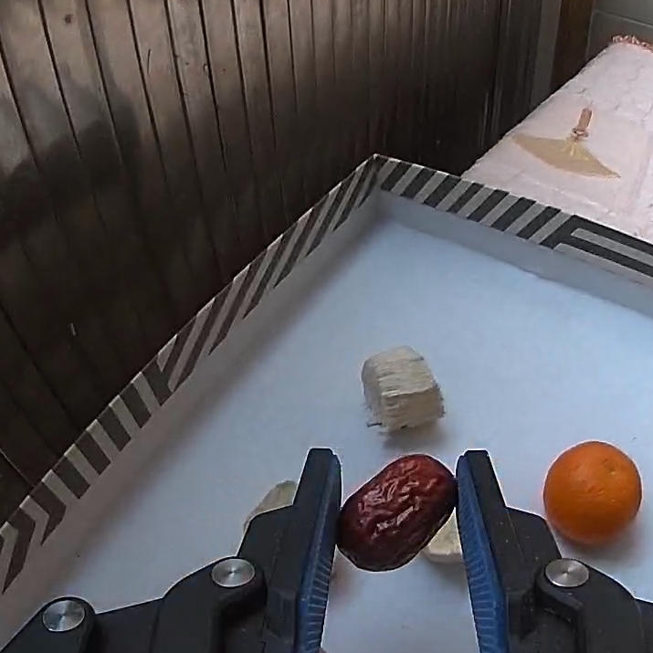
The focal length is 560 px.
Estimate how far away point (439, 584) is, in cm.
15.9
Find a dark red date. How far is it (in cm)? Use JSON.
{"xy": [394, 515], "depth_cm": 11.0}
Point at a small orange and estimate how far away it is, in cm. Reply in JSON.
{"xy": [592, 487], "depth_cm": 15.5}
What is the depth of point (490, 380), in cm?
21.3
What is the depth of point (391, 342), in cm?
22.5
